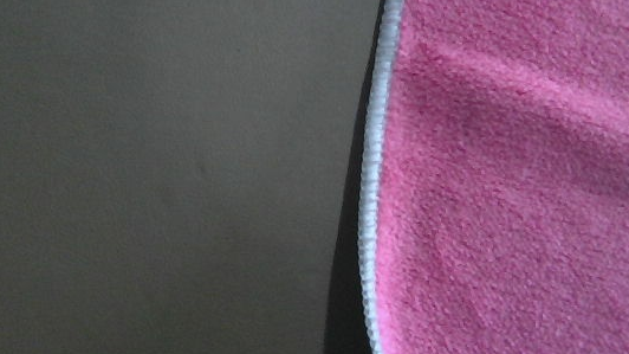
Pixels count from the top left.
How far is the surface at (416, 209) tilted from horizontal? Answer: approx. 1°
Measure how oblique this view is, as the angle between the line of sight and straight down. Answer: approx. 5°
